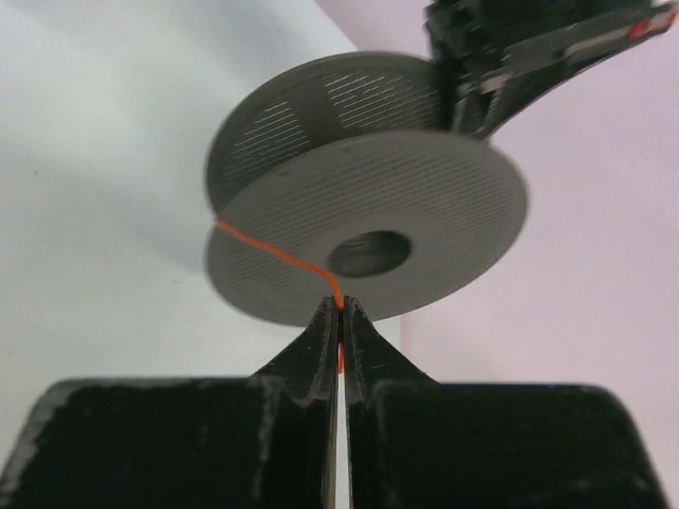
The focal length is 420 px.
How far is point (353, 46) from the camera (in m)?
0.713
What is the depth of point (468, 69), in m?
0.201
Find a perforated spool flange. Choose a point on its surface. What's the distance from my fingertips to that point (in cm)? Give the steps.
Where the fingertips would meet: at (340, 304), depth ≈ 14.9 cm
Perforated spool flange: at (335, 98), depth ≈ 21.3 cm
Forward = object depth − fingertip depth = 21.3 − 14.9 = 6.4 cm
Right of the fingertips ≈ -0.3 cm
Down from the fingertips ≈ -9.9 cm
Distance = √(forward² + right² + down²) = √(6.4² + (-0.3)² + (-9.9)²) = 11.8 cm
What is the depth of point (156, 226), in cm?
38.9
